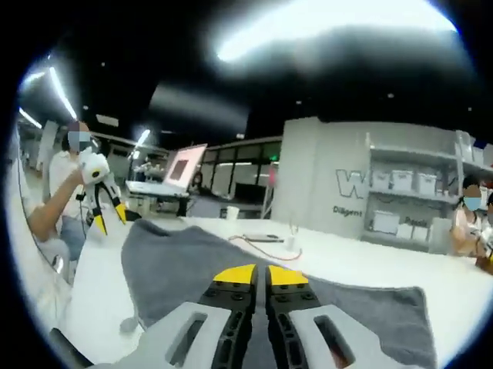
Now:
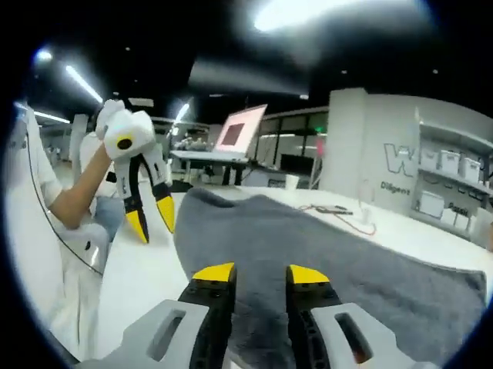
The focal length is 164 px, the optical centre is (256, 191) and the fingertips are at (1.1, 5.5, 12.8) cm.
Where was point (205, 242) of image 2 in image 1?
[141, 264]
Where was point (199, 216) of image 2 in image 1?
[140, 241]
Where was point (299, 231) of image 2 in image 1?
[215, 257]
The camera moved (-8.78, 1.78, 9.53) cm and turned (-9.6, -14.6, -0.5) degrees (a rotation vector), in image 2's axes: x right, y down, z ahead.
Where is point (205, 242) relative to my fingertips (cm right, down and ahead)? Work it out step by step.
In image 1: (141, 264)
Lens distortion: too large to triangulate
Depth by eye ≈ 22.2 cm
Right of the camera ≈ -7.5 cm
Down from the camera ≈ 7.5 cm
From the fingertips = (right, down, depth) - fingertips = (-7.5, 7.5, 22.2) - (1.1, 5.5, 12.8) = (-8.6, 2.0, 9.4) cm
Would closing now pinch that exact spot? no
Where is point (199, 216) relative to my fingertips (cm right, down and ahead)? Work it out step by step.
In image 1: (140, 241)
Lens distortion: too large to triangulate
Depth by eye ≈ 31.3 cm
Right of the camera ≈ -11.6 cm
Down from the camera ≈ 5.1 cm
From the fingertips = (right, down, depth) - fingertips = (-11.6, 5.1, 31.3) - (1.1, 5.5, 12.8) = (-12.7, -0.4, 18.5) cm
Would closing now pinch that exact spot? no
